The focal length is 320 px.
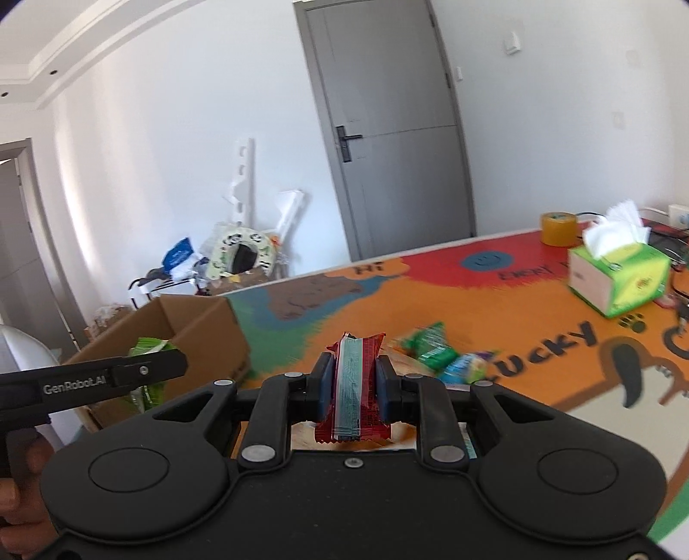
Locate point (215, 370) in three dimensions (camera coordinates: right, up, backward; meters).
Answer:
(-0.145, -0.091, -0.310)

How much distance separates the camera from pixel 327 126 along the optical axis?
1.783m

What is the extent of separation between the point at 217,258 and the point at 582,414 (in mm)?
1792

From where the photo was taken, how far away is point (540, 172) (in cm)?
109.8

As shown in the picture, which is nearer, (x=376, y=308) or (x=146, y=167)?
(x=376, y=308)

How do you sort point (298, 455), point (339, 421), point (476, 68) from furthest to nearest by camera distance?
point (476, 68)
point (339, 421)
point (298, 455)

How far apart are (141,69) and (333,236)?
6.176 feet

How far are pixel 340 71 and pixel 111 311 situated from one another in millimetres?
2436

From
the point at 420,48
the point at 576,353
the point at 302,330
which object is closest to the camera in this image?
the point at 576,353

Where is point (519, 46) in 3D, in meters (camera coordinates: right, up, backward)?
(0.652, 0.932, -0.881)

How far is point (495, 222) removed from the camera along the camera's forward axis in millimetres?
1708

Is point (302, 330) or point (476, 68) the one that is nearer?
point (302, 330)

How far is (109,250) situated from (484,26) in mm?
2862

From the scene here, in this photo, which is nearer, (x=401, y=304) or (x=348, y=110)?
(x=401, y=304)

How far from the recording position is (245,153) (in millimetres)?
1793

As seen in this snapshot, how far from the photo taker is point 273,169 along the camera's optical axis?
6.108 ft

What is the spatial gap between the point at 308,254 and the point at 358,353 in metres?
1.983

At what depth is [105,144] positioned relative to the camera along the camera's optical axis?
5.522ft

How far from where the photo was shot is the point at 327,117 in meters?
1.763

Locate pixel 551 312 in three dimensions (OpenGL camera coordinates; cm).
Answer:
(24.7, -3.6, -34.8)

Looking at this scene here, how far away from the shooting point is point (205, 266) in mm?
1760

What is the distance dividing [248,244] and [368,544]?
180.0 centimetres

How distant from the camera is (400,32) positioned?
155.4 cm
